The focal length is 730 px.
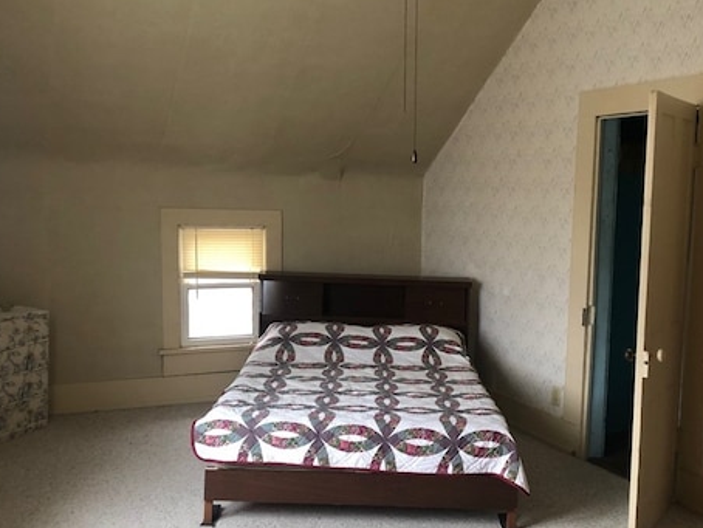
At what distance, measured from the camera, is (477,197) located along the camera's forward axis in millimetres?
4924

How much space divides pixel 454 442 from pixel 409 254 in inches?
105

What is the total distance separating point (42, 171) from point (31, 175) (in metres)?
0.07

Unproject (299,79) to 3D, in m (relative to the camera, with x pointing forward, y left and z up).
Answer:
(4.52, 0.32, 1.13)

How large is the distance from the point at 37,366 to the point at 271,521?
2022 mm

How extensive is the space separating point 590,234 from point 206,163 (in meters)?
2.57

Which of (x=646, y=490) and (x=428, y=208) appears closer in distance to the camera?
(x=646, y=490)

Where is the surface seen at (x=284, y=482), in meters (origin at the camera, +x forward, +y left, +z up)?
(3.16, 0.30, -0.96)

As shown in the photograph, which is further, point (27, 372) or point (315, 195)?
point (315, 195)

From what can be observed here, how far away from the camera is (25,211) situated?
4.59 meters

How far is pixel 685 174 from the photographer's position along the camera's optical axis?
3.13 m

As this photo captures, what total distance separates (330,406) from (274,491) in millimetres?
459

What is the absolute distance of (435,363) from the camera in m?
4.29

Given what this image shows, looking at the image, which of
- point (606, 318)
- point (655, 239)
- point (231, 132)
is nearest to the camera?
point (655, 239)

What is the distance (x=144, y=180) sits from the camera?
4.88 meters

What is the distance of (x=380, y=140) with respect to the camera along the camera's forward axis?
204 inches

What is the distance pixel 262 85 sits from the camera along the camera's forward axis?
450 centimetres

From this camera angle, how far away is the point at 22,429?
4.29 metres

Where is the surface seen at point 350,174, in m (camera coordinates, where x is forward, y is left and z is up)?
(5.46, 0.00, 0.67)

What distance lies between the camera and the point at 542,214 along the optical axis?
427 centimetres

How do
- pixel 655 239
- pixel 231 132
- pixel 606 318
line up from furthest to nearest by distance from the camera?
pixel 231 132, pixel 606 318, pixel 655 239

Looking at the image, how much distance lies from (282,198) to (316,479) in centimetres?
257

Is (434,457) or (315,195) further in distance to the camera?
(315,195)
